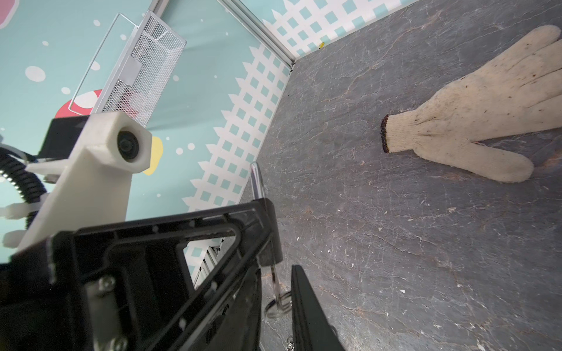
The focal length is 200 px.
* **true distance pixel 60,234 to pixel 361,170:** 36 cm
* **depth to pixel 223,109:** 68 cm
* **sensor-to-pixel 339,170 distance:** 39 cm
